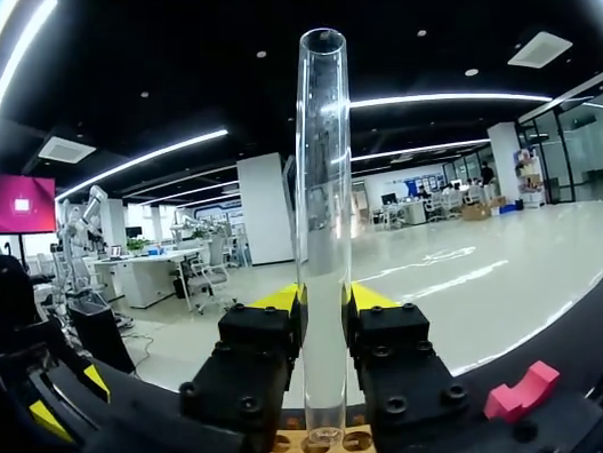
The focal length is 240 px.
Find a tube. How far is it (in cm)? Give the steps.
Position in the image: (321, 132)
Endpoints: (297, 237), (350, 237)
Size in the image = 350 - 297 = 53 px
True size: about 2.2 cm
Depth = focal length * true size / size in the image = 240 * 2.2 / 53 = 10.0 cm
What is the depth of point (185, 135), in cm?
325.8
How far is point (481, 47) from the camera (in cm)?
243.1
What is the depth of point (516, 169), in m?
4.89
